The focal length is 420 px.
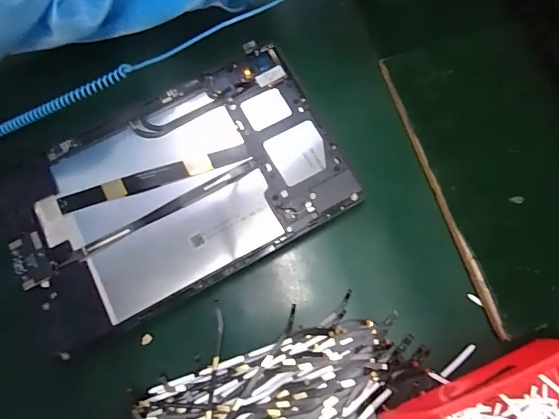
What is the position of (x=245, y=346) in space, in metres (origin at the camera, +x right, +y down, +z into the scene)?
(-0.023, 0.098, 0.305)

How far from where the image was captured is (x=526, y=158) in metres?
0.314

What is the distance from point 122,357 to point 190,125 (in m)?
0.197

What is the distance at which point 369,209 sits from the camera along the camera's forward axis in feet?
1.117

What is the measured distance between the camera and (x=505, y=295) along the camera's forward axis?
29.3 cm

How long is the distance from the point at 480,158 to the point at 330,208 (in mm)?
132

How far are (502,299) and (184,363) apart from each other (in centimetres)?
23.0

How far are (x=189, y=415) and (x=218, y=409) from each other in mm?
19

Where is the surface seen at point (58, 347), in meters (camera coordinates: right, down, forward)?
(-0.145, 0.091, 0.288)

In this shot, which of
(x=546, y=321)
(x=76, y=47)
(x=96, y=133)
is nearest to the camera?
(x=546, y=321)

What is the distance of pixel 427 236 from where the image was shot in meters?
0.325

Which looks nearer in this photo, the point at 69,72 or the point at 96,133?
the point at 96,133

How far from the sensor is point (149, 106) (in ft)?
1.088

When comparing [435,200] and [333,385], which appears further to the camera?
[435,200]

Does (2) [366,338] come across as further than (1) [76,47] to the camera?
No

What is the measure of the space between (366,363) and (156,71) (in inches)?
11.56

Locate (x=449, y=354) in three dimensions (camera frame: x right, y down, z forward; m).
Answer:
(0.121, 0.103, 0.297)

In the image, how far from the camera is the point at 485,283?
11.57 inches

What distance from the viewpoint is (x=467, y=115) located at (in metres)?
0.335

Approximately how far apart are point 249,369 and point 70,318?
126 millimetres

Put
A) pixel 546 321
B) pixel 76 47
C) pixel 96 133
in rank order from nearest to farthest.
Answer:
pixel 546 321, pixel 96 133, pixel 76 47

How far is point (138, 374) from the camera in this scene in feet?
0.991

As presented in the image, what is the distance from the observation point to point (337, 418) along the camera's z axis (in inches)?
11.29
